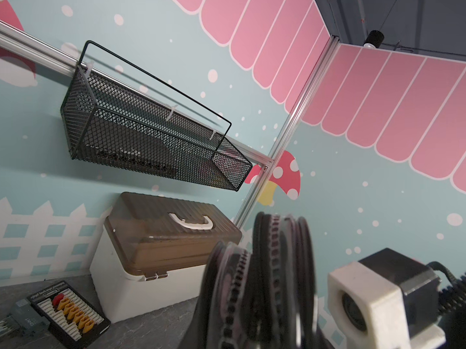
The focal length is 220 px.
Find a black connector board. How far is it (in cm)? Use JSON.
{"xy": [77, 326], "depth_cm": 41.4}
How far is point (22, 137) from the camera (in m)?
0.38
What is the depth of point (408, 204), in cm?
63.7
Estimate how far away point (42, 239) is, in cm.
47.1
